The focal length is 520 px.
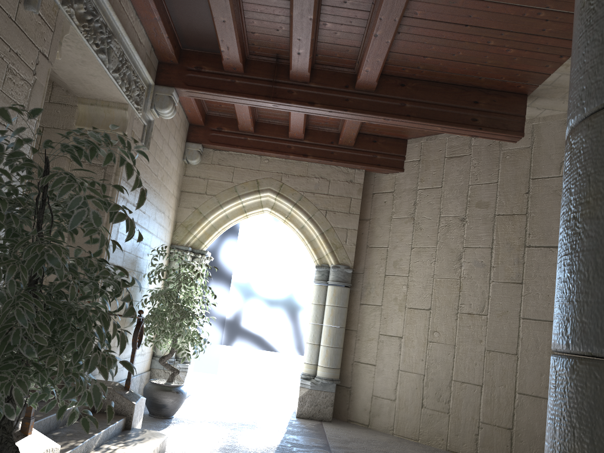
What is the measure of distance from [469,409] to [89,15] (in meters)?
4.55

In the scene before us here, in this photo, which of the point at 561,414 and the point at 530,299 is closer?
the point at 561,414

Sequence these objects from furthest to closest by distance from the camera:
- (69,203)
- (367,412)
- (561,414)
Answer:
(367,412)
(69,203)
(561,414)

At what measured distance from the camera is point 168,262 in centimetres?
602

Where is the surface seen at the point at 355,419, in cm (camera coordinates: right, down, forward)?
(60, 191, 592)

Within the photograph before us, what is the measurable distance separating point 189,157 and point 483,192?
10.7ft

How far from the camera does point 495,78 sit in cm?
449

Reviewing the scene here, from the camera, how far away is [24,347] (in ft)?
4.83

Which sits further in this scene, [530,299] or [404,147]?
[404,147]

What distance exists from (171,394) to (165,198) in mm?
2014

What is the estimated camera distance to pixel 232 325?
25.6 feet

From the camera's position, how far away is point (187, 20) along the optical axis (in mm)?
4194

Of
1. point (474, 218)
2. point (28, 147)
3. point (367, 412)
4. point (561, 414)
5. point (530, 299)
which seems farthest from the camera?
point (367, 412)

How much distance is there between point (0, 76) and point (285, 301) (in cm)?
582

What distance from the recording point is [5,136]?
5.33 ft

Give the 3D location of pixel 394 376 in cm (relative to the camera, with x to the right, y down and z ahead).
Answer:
(101, 137, 568)

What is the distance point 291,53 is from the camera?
4.21m

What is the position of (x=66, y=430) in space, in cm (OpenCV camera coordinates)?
(-145, 110, 321)

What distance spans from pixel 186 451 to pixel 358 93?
129 inches

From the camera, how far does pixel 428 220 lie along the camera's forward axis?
5762mm

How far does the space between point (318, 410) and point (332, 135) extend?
316 cm

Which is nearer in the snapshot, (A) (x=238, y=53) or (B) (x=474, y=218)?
(A) (x=238, y=53)

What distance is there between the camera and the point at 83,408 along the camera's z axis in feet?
11.9
